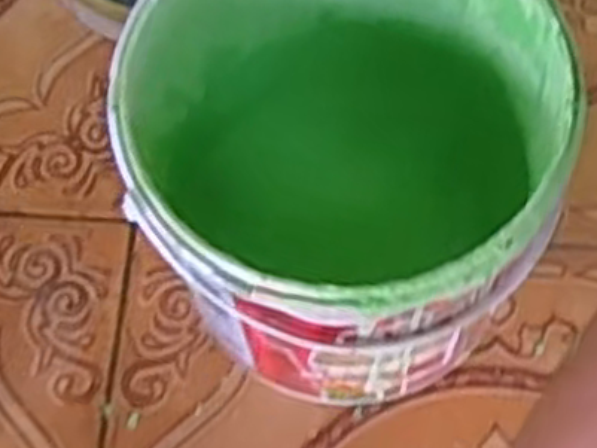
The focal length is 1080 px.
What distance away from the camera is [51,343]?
58.3 centimetres

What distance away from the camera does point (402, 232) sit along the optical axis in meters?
0.588

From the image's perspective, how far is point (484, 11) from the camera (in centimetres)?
48.2

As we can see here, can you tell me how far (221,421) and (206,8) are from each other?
21.4 cm

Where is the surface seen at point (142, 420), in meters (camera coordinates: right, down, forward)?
(-0.079, 0.099, 0.565)

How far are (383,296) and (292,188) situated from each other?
19.5 centimetres

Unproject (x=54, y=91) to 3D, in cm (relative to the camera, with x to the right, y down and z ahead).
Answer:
(-14.0, -7.7, 63.4)

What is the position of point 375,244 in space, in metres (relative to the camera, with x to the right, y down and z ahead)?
(0.042, 0.011, 0.588)

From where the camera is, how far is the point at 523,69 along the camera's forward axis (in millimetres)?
474

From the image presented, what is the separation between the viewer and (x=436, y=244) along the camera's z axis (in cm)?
59.0

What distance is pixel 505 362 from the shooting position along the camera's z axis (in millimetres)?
564

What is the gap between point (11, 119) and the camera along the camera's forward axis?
0.630m

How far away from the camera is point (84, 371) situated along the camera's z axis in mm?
576

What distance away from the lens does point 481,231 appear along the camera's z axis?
589 mm

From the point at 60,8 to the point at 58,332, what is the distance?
0.196 m
